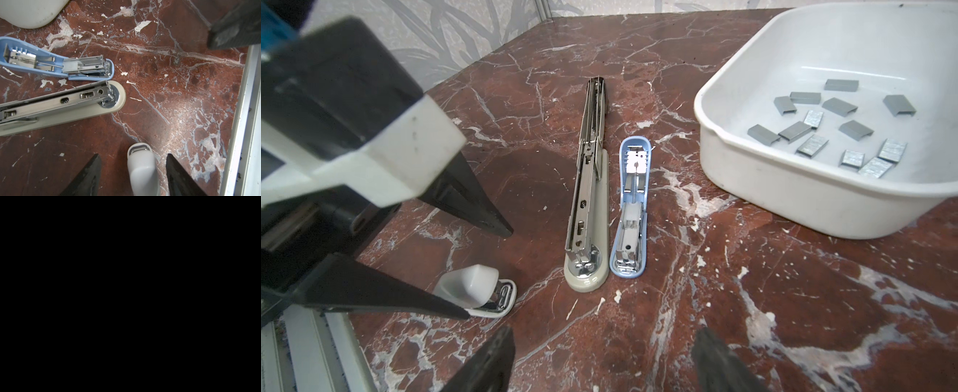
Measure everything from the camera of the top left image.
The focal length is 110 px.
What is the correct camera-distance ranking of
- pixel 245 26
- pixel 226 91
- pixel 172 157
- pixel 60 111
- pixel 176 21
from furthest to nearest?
1. pixel 176 21
2. pixel 226 91
3. pixel 60 111
4. pixel 172 157
5. pixel 245 26

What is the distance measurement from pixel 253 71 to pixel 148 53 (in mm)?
143

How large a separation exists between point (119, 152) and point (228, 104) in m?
0.15

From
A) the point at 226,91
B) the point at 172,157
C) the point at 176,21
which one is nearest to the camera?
the point at 172,157

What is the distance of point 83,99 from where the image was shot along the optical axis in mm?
114

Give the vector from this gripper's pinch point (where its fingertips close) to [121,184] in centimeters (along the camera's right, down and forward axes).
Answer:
(-1.2, 3.9, 2.9)

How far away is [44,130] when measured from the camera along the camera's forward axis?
0.448 ft

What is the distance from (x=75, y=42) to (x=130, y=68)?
8.7 cm

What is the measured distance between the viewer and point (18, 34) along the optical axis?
0.531 ft

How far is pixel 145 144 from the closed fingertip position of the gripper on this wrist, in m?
0.04

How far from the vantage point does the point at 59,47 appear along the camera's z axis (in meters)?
0.16

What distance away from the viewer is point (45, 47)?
0.516 ft

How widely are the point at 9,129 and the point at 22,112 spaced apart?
3.7cm

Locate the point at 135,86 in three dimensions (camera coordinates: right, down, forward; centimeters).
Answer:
(0.6, -1.4, 14.4)

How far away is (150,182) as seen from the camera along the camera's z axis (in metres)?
0.09

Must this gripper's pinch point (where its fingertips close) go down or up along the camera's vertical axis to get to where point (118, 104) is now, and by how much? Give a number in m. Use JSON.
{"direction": "up", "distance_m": 0.043}

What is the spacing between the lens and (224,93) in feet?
0.46

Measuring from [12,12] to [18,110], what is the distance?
10.6 cm

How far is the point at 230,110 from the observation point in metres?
0.14

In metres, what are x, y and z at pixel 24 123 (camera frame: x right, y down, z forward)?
(-0.116, 0.026, 0.124)

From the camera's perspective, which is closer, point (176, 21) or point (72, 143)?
point (72, 143)

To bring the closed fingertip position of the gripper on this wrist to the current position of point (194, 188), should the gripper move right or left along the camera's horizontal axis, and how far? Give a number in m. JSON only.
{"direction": "right", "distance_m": 0.033}

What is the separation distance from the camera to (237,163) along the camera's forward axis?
12.5 cm

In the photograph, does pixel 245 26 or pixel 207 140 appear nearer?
pixel 245 26

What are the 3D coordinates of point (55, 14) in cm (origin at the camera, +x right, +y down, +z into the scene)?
(-10.5, -10.9, 15.5)

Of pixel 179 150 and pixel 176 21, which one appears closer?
pixel 179 150

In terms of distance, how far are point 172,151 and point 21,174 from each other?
0.17 metres
